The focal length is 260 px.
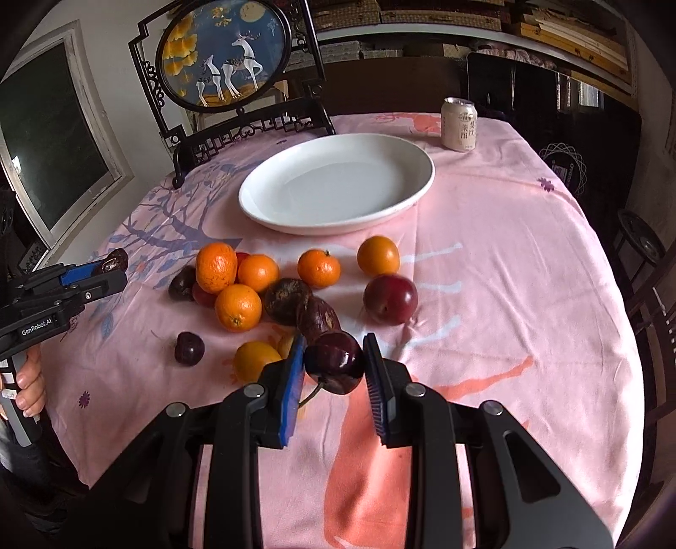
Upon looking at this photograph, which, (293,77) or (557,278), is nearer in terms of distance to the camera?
(557,278)

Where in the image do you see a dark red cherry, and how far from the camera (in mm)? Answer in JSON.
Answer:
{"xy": [336, 362], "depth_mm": 102}

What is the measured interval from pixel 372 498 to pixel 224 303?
17.9 cm

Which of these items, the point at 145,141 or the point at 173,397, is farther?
the point at 145,141

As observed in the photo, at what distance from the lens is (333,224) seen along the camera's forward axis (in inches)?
9.22

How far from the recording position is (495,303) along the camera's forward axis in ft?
0.616

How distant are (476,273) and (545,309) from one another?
7.5 cm

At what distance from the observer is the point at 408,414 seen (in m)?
0.067

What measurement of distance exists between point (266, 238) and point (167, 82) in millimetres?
495

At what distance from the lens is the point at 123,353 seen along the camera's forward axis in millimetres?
215

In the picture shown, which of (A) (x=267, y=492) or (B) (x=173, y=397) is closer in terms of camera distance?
(A) (x=267, y=492)

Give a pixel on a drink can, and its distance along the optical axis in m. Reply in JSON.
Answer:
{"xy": [459, 125], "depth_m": 0.343}

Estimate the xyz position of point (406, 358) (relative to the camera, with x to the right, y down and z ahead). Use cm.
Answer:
(5.1, 5.9, 17.5)

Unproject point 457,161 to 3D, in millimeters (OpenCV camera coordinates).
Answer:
(188, -175, 339)

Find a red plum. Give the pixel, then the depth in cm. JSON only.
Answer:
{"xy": [391, 299], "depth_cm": 17.7}

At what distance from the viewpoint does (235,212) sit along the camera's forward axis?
0.348 metres

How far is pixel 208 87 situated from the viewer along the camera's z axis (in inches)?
16.16

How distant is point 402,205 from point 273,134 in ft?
1.663

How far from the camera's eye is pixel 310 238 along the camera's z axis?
28.1 cm

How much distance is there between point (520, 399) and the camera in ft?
0.436
